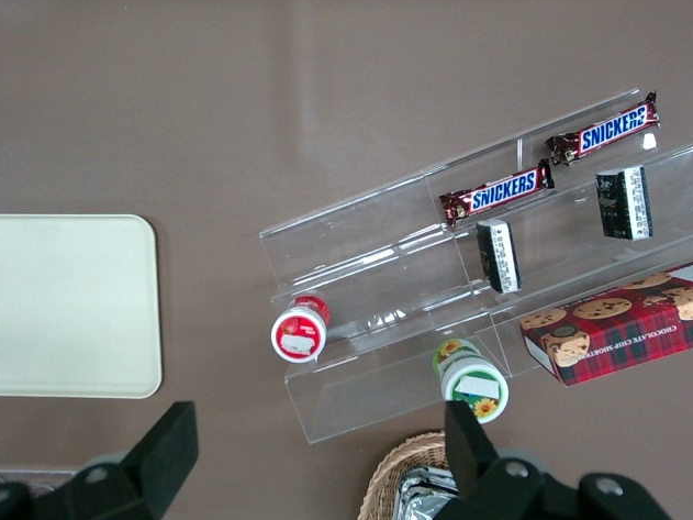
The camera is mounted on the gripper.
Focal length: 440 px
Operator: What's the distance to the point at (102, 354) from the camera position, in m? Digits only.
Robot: 0.620
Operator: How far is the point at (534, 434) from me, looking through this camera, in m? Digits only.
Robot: 0.602
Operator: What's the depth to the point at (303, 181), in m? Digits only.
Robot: 0.572
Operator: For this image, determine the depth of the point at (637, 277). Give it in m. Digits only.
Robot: 0.543
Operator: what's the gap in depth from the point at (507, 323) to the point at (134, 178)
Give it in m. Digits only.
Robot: 0.118
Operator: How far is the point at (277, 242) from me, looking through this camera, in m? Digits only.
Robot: 0.584
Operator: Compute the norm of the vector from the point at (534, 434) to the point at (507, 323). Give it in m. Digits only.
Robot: 0.233
